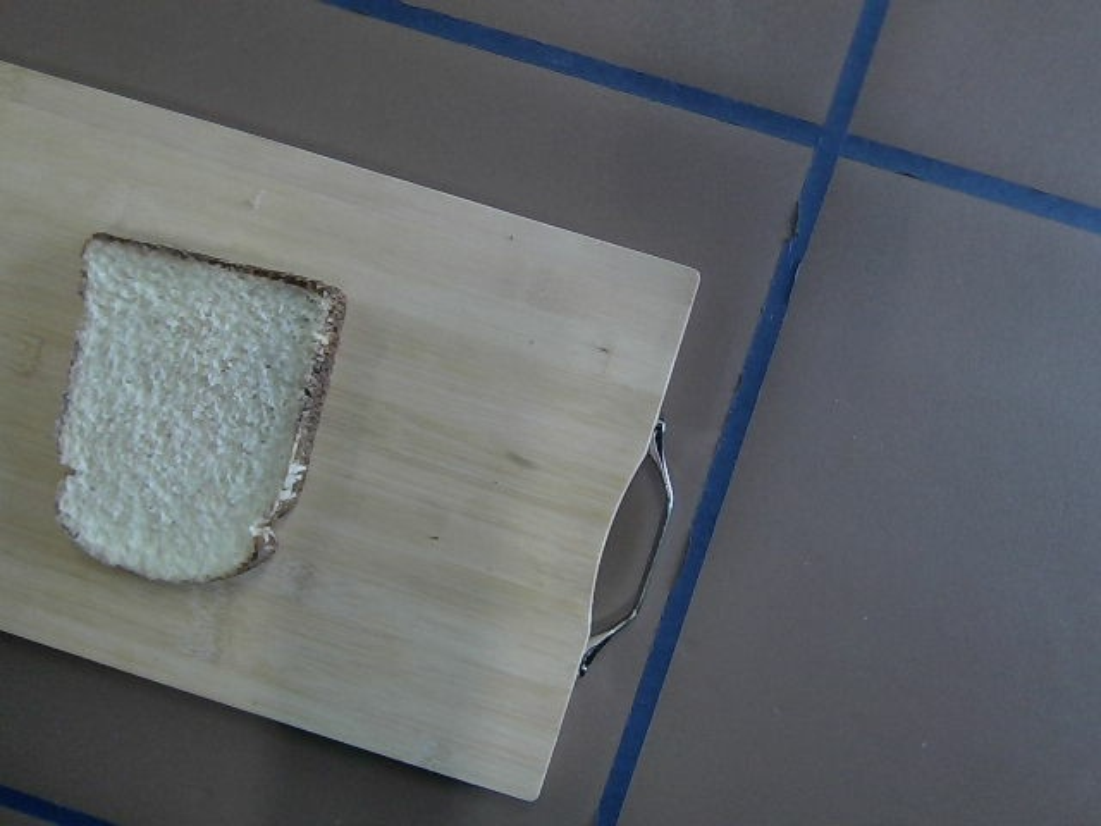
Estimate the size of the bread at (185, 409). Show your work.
True span ≈ 13.6 cm
Endpoints: (147, 578), (219, 260)
Apparent span = √((219 - 147)² + (578 - 260)²) = 326 px
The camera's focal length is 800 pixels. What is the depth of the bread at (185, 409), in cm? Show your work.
Distance = focal length · true span / apparent span = 800 · 13.6 / 326 = 33.4 cm
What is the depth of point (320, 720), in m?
0.340
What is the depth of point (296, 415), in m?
0.324
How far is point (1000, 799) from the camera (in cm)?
35.1
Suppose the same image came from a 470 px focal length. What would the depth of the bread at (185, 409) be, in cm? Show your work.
Distance = focal length · true span / apparent span = 470 · 13.6 / 326 = 19.6 cm
